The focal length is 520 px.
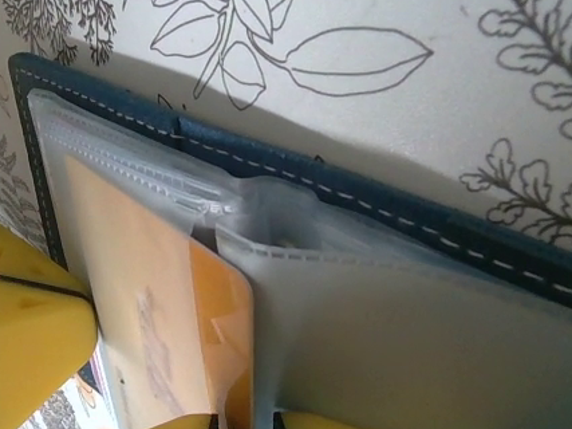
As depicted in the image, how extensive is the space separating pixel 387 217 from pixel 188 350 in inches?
2.03

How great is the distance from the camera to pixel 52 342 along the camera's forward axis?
0.371ft

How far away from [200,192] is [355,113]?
2.7 centimetres

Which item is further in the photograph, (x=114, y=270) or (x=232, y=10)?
(x=114, y=270)

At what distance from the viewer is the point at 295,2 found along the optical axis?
6.9 centimetres

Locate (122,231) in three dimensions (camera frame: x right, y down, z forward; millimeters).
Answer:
(-32, 3, 101)

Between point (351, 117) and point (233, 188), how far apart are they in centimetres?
2.0

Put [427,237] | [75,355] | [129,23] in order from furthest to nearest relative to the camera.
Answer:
[75,355] → [129,23] → [427,237]

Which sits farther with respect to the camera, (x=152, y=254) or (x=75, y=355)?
(x=75, y=355)

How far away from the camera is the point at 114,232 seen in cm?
10.4

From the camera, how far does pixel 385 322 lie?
0.225 feet

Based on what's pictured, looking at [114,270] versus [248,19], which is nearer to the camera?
[248,19]

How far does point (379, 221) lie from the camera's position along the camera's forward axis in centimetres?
6.9

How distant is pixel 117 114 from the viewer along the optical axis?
0.317 feet

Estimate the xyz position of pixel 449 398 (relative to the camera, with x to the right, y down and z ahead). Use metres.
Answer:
(0.021, 0.024, 0.068)

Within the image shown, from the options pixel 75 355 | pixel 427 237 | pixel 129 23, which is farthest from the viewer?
pixel 75 355

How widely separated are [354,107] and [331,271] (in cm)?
2.1

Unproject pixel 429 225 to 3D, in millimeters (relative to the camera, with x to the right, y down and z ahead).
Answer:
(17, 1, 64)

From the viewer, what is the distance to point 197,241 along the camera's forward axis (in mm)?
82

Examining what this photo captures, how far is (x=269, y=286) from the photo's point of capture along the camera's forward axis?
0.246ft

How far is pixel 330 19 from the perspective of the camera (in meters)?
0.066

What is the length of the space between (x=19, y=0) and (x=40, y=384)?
87mm
